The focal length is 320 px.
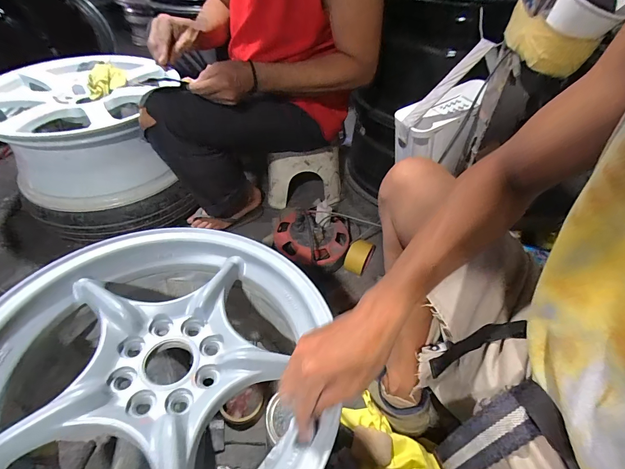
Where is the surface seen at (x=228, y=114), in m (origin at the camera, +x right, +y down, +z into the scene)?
(-0.176, -0.250, 0.667)

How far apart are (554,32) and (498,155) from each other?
0.22m

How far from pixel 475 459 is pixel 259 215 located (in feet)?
2.68

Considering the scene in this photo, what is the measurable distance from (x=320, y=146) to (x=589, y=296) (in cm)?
74.3

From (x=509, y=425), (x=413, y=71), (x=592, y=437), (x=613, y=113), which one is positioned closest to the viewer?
(x=592, y=437)

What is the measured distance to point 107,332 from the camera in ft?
1.26

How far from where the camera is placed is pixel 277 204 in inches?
40.95

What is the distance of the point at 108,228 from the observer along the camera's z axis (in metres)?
0.83

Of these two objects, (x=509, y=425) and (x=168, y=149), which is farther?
(x=168, y=149)

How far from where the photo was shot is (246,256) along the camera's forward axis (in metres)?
0.51

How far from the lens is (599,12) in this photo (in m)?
0.40

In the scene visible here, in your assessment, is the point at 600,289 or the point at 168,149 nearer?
the point at 600,289

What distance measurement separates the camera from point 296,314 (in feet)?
1.55

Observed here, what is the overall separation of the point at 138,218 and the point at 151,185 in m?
0.10

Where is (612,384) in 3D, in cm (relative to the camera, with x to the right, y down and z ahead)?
(20.1, 10.0, 21.3)

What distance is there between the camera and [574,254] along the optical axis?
0.24 metres

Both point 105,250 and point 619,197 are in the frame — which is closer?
point 619,197

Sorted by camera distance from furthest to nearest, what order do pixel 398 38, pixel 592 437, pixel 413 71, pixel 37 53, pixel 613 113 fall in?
pixel 37 53, pixel 413 71, pixel 398 38, pixel 613 113, pixel 592 437

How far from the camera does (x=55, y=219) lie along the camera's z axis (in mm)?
813

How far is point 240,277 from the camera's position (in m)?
0.51

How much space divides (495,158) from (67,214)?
0.93 m

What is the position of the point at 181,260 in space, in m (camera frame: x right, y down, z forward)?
(-0.205, 0.040, 0.500)

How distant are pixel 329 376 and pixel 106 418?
230mm
